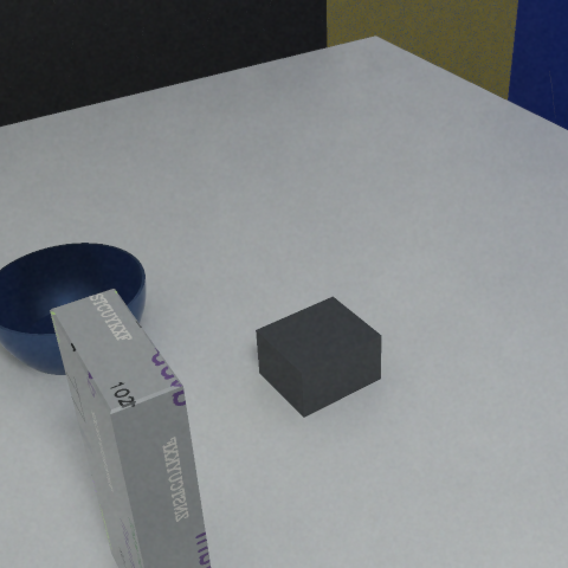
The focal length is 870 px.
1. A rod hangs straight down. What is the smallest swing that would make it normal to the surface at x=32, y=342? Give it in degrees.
86 degrees
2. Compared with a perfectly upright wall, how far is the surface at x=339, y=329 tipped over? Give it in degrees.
90 degrees
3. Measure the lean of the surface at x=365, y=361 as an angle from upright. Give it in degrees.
0 degrees
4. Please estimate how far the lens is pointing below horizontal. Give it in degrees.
35 degrees
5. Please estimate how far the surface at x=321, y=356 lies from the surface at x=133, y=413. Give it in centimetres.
17.4cm
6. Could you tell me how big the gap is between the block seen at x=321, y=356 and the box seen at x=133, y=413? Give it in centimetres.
8.9cm
